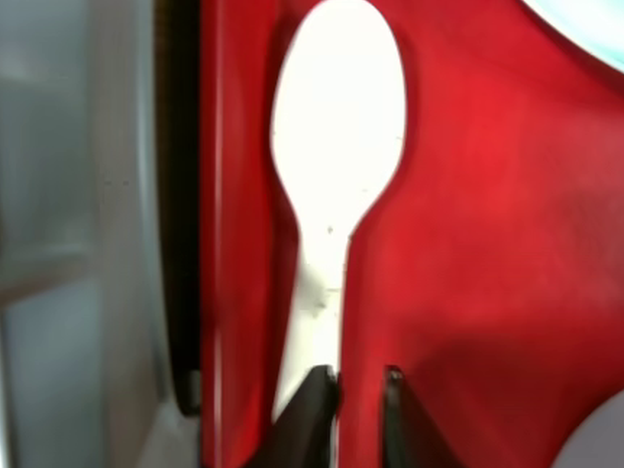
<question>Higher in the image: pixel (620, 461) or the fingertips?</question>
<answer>In the image, the fingertips appear higher than pixel (620, 461).</answer>
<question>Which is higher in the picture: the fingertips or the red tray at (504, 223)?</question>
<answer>In the picture, the red tray at (504, 223) appears higher than the fingertips.</answer>
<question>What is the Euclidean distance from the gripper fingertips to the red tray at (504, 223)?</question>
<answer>6.3 cm, roughly.</answer>
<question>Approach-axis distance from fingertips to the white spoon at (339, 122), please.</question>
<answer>3.8 cm in the pointing direction.</answer>
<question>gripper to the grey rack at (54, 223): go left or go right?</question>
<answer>Going by the photo, left.</answer>
